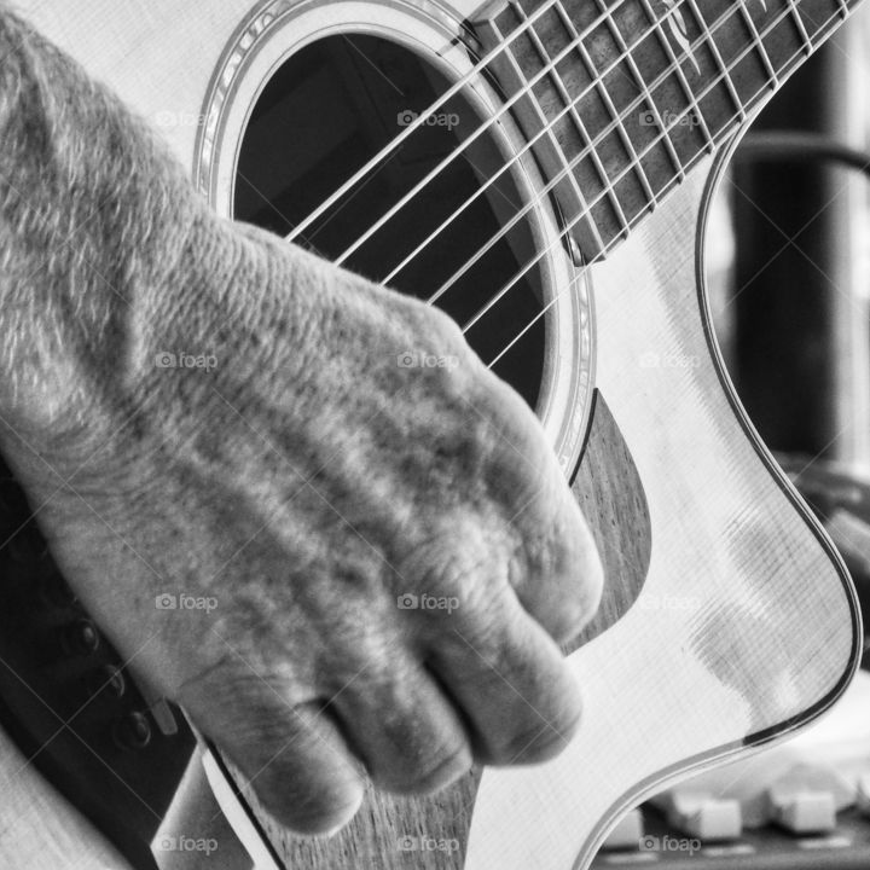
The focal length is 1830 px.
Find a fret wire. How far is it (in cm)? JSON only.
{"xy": [651, 108], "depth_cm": 49.3}
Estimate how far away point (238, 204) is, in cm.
40.3
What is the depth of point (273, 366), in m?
0.354
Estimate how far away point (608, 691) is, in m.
0.475
